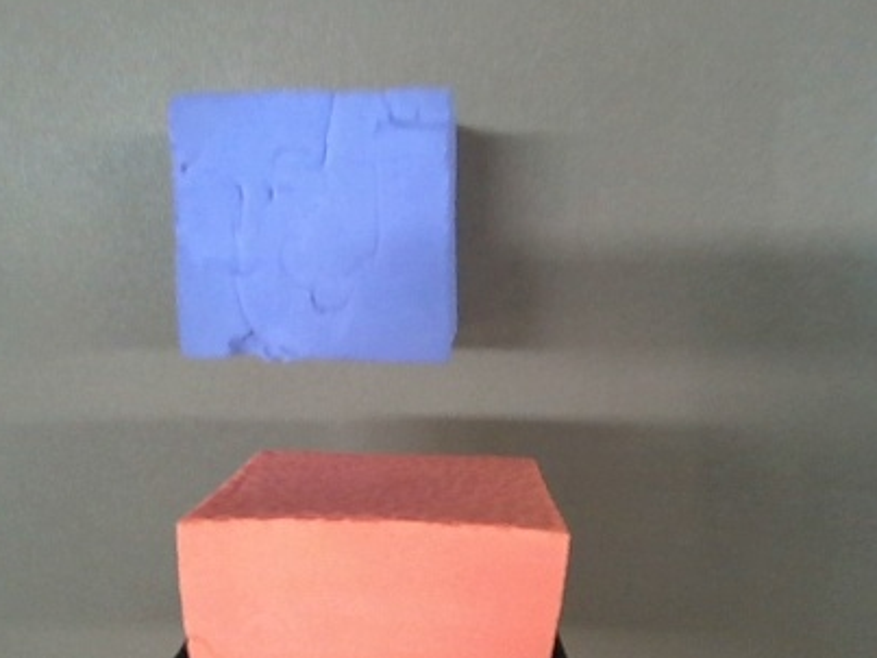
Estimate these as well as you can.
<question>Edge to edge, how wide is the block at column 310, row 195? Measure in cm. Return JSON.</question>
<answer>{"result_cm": 6.1}</answer>
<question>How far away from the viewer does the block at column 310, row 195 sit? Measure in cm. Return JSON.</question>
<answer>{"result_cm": 18.2}</answer>
